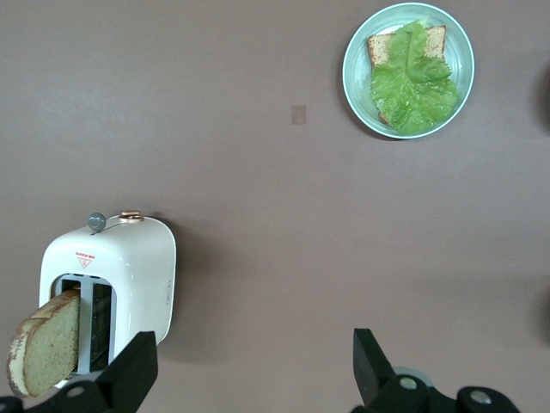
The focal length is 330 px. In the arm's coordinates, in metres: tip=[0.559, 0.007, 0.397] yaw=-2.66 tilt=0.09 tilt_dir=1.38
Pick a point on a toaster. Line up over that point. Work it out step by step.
Toaster: pixel (119, 261)
Where the gripper would land: (284, 210)
Offset right in the image ≈ -0.207 m
Offset up in the image ≈ -0.041 m
Image right, in the arm's axes = (cos(yaw), sin(yaw)) = (cos(-2.66), sin(-2.66)) = (-0.886, -0.463)
Image up, in the arm's axes = (-sin(yaw), cos(yaw)) = (0.463, -0.886)
Move = offset right · image right + offset up · image up = -0.207 · (-0.886, -0.463) + (-0.041) · (0.463, -0.886) = (0.164, 0.132) m
Goal = tip + move = (0.559, 0.007) + (0.164, 0.132) = (0.723, 0.139) m
Length of the move = √(0.164² + 0.132²) = 0.211 m
Lined up before the move (within 0.02 m)? 0.211 ≥ 0.02, so no
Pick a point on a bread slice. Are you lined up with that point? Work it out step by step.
Bread slice: pixel (43, 354)
Where the gripper would land: (284, 210)
Offset right in the image ≈ -0.279 m
Offset up in the image ≈ -0.136 m
Image right, in the arm's axes = (cos(yaw), sin(yaw)) = (cos(-2.66), sin(-2.66)) = (-0.886, -0.463)
Image up, in the arm's axes = (-sin(yaw), cos(yaw)) = (0.463, -0.886)
Move = offset right · image right + offset up · image up = -0.279 · (-0.886, -0.463) + (-0.136) · (0.463, -0.886) = (0.184, 0.250) m
Goal = tip + move = (0.559, 0.007) + (0.184, 0.250) = (0.743, 0.257) m
Length of the move = √(0.184² + 0.250²) = 0.310 m
Lined up (within 0.02 m)? 0.310 ≥ 0.02, so no
